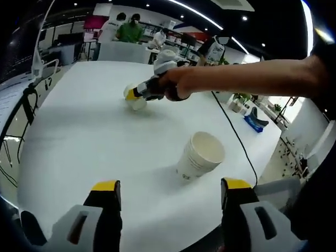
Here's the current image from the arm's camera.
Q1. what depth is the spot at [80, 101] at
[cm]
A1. Close to 34.7 centimeters.

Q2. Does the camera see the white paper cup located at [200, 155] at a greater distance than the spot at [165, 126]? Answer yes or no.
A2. no

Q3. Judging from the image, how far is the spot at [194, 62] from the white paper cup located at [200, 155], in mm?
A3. I get 5494 millimeters.

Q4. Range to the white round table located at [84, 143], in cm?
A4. Somewhere near 24.1 centimeters.

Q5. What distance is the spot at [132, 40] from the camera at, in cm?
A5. The camera is 170.8 centimeters from the spot at [132, 40].

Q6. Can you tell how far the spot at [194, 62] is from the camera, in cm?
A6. Looks like 466.3 centimeters.

